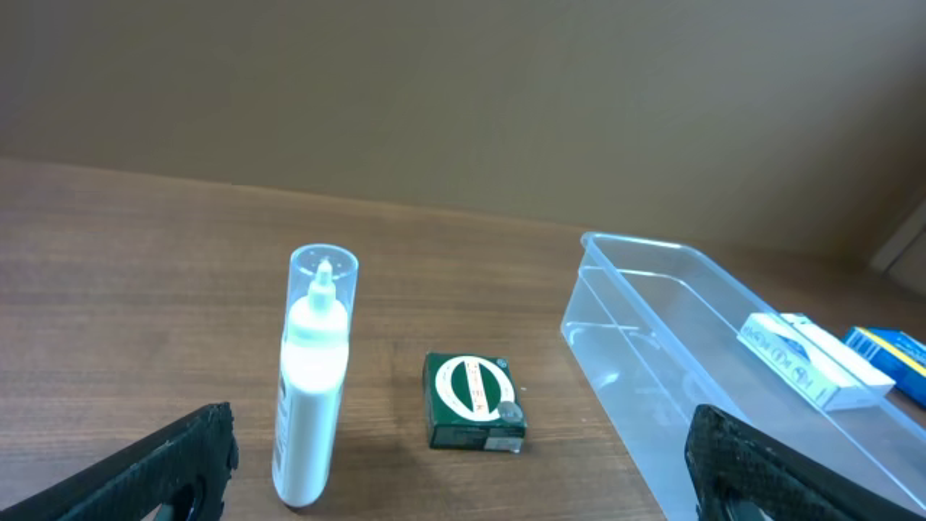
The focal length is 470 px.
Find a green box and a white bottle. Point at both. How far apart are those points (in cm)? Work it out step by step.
Green box: at (473, 414), depth ≈ 30.2 cm
White bottle: at (323, 265), depth ≈ 20.7 cm
Difference in the image plane ≈ 11.8 cm
Depth difference = 30.2 - 20.7 = 9.5 cm
Total distance = √(difference in the image plane² + depth difference²) = √(11.8² + 9.5²) = 15.1 cm
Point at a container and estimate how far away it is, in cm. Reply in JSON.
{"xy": [680, 361], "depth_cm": 27.7}
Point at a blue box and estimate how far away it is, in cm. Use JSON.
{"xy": [894, 353], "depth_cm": 51.1}
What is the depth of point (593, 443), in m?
0.338
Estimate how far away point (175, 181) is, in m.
0.531
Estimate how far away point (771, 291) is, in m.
0.657
